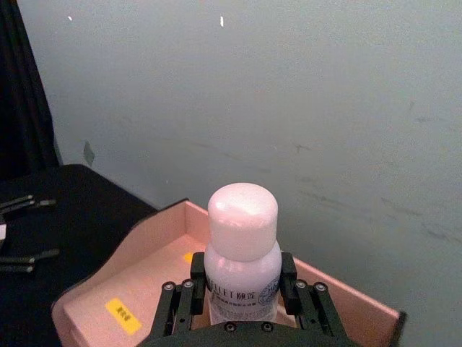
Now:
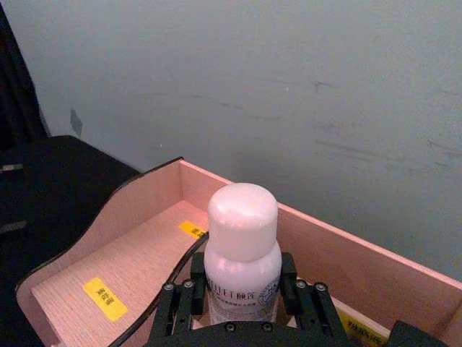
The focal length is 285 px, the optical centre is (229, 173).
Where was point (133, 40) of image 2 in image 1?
[149, 94]
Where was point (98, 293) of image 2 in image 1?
[117, 311]
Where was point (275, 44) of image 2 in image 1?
[266, 113]
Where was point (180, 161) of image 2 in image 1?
[186, 202]
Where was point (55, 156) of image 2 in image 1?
[68, 184]
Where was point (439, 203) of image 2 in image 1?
[392, 246]
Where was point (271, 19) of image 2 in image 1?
[263, 94]
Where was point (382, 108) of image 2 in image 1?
[347, 169]
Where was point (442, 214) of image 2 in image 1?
[394, 255]
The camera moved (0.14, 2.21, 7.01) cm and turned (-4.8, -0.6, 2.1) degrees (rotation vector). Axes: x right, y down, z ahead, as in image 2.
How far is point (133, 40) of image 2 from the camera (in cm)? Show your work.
Match in image 1: (149, 94)
Lens distortion: small
Corrected for the turn = (149, 94) rotated by (4.8, 0.6, -2.1) degrees = (147, 71)
Shift in y = 71 - 40 = 31 px
Pixels from centre = 71 - 173 = -102 px
Depth = (focal length * move down - pixels from centre * move ahead) / shift = (285 * 2.21 - (-102) * 7.01) / 31 = (629.85 - (-715.02)) / 31 = 1344.87 / 31 = 43.4 cm
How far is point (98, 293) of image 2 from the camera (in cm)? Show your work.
Match in image 1: (117, 311)
Lens distortion: small
Corrected for the turn = (117, 311) rotated by (4.8, 0.6, -2.1) degrees = (129, 286)
Shift in x = 129 - 98 = 31 px
Pixels from centre = 129 - 229 = -100 px
Depth = (focal length * move right - pixels from centre * move ahead) / shift = (285 * 0.14 - (-100) * 7.01) / 31 = (39.9 - (-701)) / 31 = 740.9 / 31 = 23.9 cm
